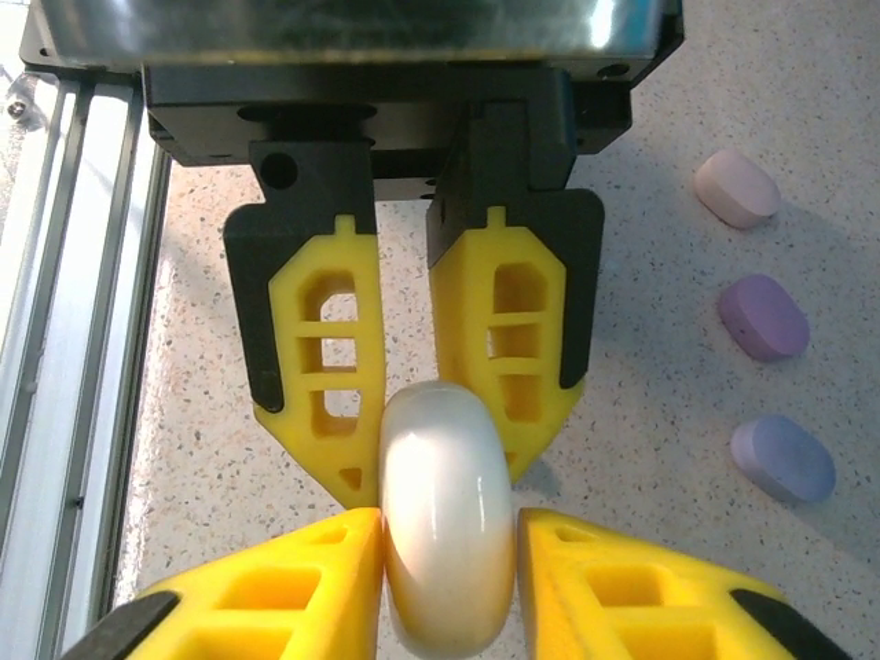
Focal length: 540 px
[request] The purple case at pixel column 765, row 322: how wide in centimetres?
[reply] 4.5 cm
[request] So how far away from us is the purple case at pixel column 765, row 322 in this picture in centimetres?
[reply] 34.4 cm
